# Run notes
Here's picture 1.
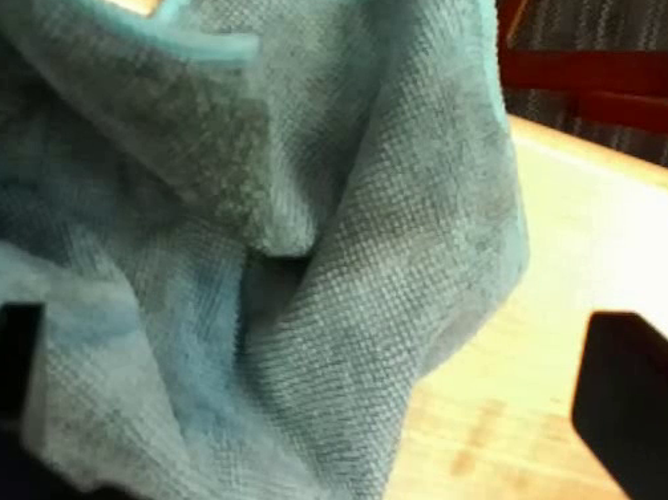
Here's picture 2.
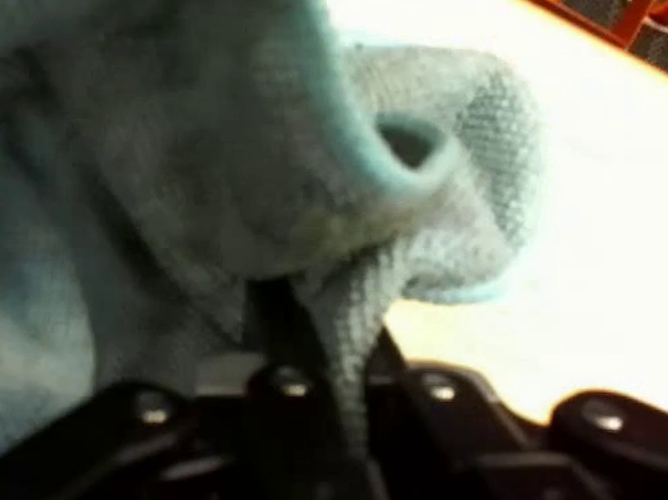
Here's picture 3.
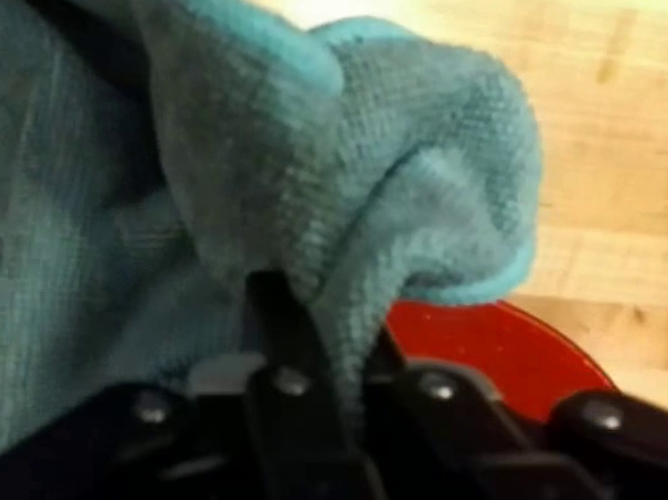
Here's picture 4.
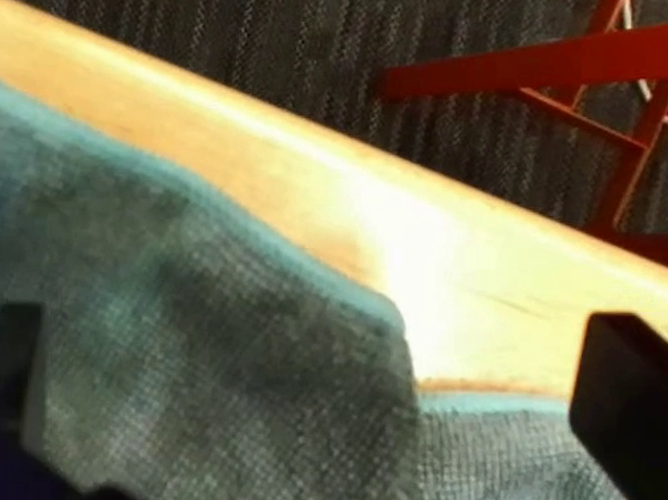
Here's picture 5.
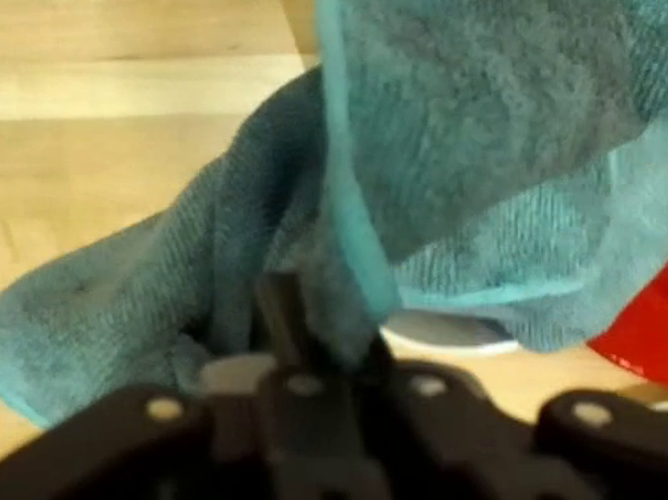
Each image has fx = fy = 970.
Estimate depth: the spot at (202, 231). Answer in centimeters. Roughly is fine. 17
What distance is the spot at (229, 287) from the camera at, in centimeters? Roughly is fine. 17
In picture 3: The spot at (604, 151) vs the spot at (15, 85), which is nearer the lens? spot at (15, 85)
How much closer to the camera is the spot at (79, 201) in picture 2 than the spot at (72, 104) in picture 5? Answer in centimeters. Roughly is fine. 25
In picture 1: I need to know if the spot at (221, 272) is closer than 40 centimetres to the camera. yes
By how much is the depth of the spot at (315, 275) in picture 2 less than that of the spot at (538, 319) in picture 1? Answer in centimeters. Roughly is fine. 15
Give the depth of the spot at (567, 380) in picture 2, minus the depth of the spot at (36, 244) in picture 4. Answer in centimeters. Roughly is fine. 4
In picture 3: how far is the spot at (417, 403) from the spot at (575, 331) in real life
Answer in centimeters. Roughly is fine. 27
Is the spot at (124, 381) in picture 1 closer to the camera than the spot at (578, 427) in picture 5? no
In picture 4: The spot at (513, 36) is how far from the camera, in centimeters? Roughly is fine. 124
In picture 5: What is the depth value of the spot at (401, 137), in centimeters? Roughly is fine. 15
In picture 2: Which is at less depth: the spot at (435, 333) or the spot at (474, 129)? spot at (474, 129)
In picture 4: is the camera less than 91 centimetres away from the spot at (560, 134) no
